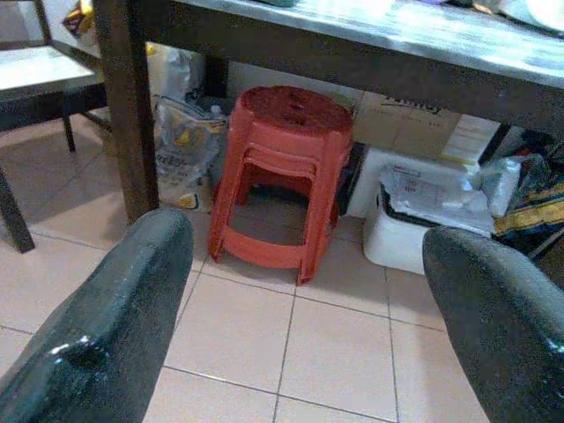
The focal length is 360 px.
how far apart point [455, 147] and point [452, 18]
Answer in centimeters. 48.4 centimeters
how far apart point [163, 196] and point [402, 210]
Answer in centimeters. 74.7 centimeters
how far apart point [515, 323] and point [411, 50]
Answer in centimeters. 55.5 centimeters
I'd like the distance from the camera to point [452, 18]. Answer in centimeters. Its depth is about 76.9 centimeters.
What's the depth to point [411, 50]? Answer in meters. Point [411, 50] sits about 0.535 meters away.
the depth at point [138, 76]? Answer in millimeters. Around 676 millimeters.
